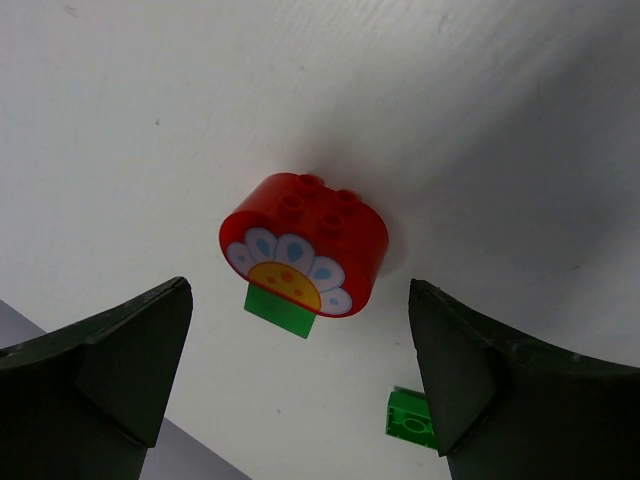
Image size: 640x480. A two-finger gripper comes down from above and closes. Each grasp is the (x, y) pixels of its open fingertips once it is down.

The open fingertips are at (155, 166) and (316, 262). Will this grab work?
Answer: No

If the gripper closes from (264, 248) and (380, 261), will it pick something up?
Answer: No

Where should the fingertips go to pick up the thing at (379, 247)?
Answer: [[225, 191], [389, 294]]

